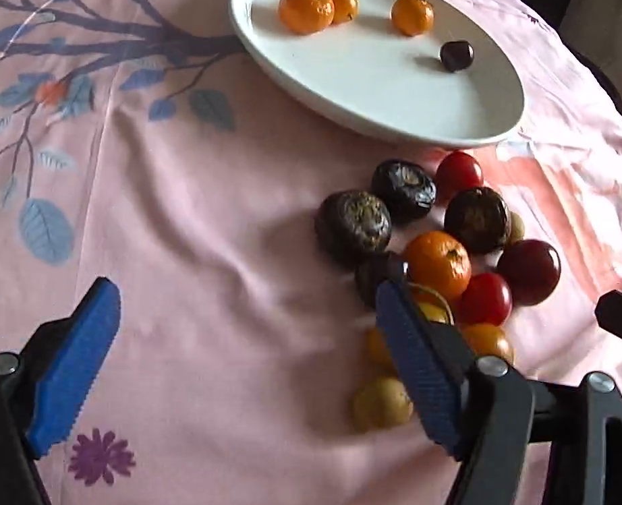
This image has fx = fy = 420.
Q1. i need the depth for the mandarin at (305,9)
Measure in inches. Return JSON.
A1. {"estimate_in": 11.0}

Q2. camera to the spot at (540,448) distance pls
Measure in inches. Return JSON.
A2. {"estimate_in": 6.9}

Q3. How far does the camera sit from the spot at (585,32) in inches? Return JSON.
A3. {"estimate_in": 48.6}

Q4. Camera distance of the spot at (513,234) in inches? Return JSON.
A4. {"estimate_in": 9.2}

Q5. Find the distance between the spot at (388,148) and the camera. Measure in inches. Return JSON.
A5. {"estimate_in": 10.4}

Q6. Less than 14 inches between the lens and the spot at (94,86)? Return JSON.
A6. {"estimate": true}

